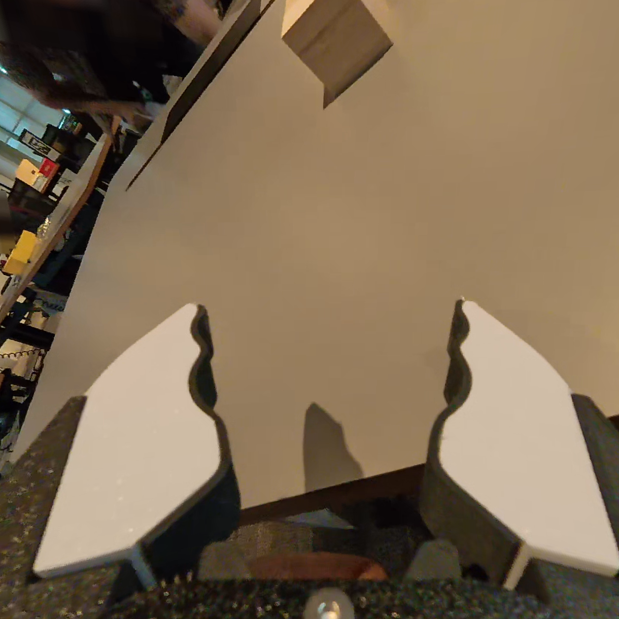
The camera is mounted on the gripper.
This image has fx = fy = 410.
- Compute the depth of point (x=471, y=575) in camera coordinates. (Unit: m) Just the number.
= 0.069
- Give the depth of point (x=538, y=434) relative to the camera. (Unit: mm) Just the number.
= 77
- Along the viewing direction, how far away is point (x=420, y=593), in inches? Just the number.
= 1.9
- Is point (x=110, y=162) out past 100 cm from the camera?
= yes
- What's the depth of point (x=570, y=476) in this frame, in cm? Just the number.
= 6.8
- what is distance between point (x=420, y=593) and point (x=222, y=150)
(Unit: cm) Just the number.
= 45.5
